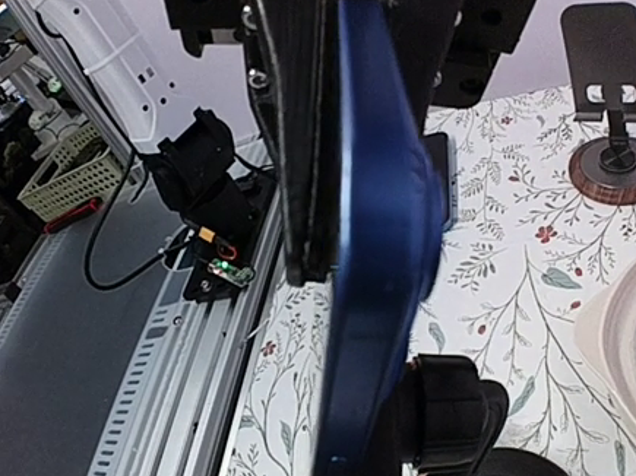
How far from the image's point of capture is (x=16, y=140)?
2.88 metres

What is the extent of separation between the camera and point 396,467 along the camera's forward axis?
8.2 centimetres

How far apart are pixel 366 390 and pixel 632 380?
0.907 ft

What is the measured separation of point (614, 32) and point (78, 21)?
42.8cm

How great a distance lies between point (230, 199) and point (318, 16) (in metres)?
0.45

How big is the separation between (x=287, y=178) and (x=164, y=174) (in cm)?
40.4

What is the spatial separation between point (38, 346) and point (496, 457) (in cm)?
59.0

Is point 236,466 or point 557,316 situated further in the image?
point 236,466

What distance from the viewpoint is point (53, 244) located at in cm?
81.6

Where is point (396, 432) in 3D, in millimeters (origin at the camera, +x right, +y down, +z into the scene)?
(15, 37, 88)

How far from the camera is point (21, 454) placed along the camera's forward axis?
1.491 ft

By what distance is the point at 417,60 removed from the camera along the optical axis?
8.7cm

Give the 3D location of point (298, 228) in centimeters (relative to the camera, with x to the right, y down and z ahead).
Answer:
(-0.3, -0.2, 8.3)

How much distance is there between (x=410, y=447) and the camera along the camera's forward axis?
92mm

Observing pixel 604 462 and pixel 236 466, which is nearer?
pixel 604 462

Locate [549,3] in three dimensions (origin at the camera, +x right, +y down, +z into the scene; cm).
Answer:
(27.4, -28.7, 51.3)

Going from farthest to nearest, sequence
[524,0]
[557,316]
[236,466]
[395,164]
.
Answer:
1. [236,466]
2. [557,316]
3. [524,0]
4. [395,164]

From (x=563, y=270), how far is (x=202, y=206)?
348mm

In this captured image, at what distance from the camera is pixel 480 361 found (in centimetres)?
32.6

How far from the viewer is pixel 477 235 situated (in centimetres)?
41.0

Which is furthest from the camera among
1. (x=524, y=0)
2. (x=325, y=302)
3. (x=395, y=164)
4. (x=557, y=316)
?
(x=325, y=302)

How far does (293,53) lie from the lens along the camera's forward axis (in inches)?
3.32

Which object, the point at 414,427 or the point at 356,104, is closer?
the point at 356,104
